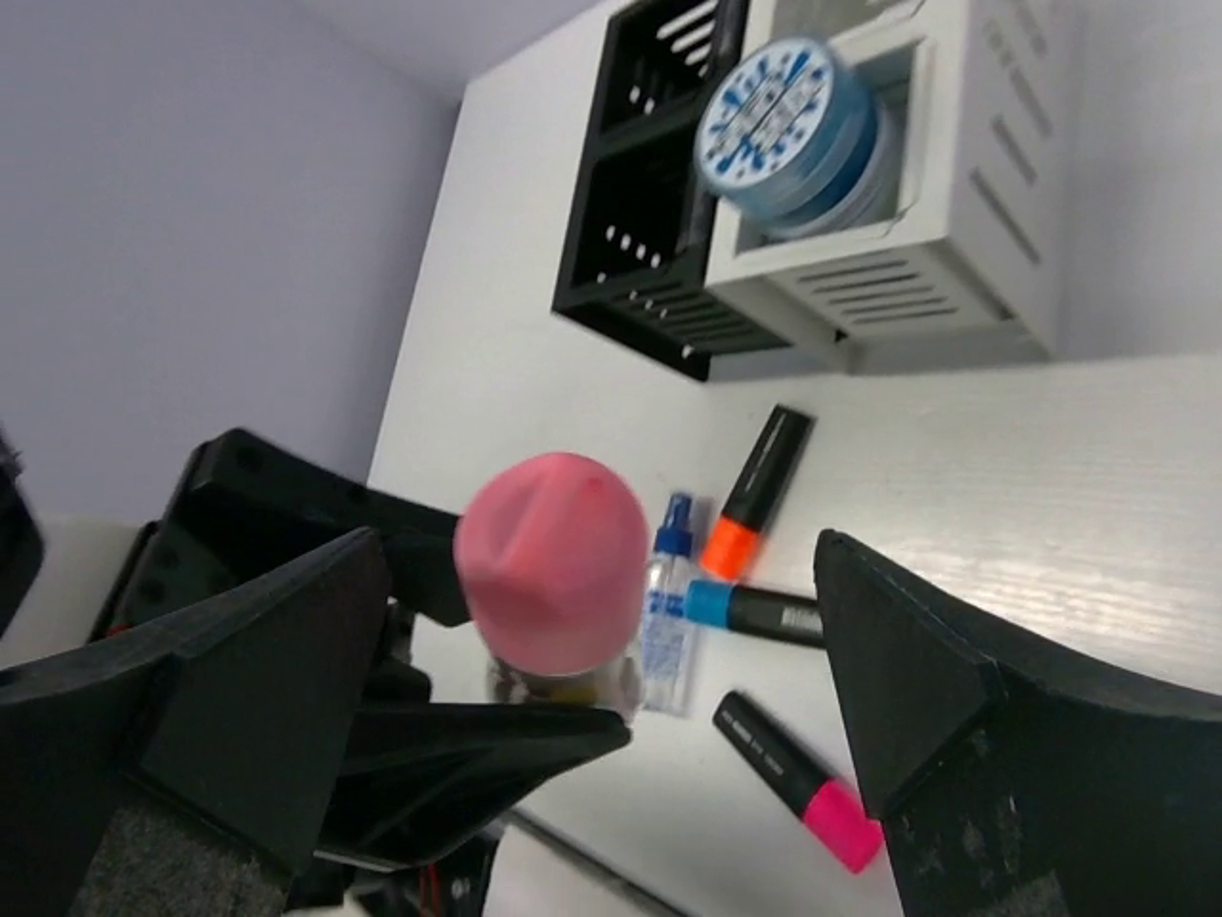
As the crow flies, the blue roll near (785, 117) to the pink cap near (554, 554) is 19.2 centimetres.
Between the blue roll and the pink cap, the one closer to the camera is the pink cap.
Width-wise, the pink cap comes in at 4.3 centimetres.
